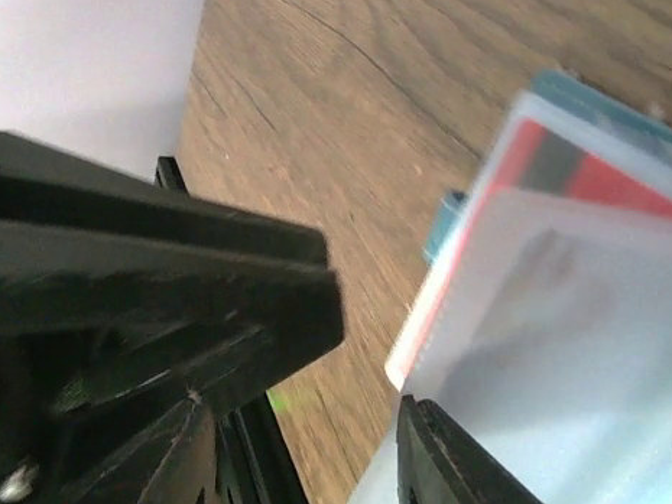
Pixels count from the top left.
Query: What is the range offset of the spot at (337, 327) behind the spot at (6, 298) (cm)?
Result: I'd say 2.8 centimeters.
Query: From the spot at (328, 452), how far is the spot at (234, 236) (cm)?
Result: Close to 16.6 centimeters.
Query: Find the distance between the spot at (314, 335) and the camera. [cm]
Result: The spot at (314, 335) sits about 10.7 centimeters away.
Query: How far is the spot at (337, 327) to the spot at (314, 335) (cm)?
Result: Around 0.5 centimeters, point to point.
